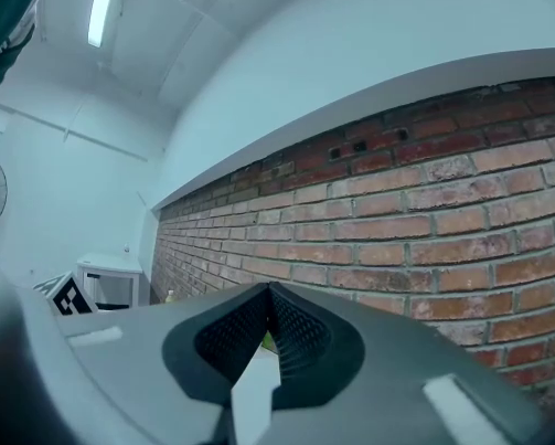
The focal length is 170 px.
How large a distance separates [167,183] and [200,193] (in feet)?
1.876

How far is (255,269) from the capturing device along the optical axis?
608 millimetres

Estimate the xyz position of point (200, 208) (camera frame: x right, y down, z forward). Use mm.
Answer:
(-516, -90, 1046)

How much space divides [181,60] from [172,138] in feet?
3.425

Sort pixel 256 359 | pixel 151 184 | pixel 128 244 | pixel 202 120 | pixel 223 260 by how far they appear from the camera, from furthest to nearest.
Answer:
pixel 151 184 > pixel 128 244 > pixel 202 120 > pixel 223 260 > pixel 256 359

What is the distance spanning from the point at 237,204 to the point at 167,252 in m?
1.168

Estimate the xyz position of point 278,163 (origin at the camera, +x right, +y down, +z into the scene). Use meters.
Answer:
(0.005, -0.228, 0.622)

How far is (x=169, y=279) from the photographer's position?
1273 millimetres

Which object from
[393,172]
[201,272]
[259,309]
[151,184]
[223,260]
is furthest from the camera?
[151,184]

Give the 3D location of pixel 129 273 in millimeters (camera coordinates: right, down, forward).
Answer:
(-1318, 492, 1182)

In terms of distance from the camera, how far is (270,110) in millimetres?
486

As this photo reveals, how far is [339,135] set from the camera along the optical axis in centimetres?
46.3

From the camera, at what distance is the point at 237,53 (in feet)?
3.141

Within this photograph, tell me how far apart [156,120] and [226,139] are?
95.98 inches

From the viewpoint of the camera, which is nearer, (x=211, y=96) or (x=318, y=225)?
(x=318, y=225)

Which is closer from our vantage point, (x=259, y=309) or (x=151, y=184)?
(x=259, y=309)

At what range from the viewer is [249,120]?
56.3cm

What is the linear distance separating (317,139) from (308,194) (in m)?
0.198

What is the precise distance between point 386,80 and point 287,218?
46.3 cm

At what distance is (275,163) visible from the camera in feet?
2.085

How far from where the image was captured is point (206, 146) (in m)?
0.820

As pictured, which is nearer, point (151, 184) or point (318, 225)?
point (318, 225)

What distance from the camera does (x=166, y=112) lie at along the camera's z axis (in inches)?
80.91
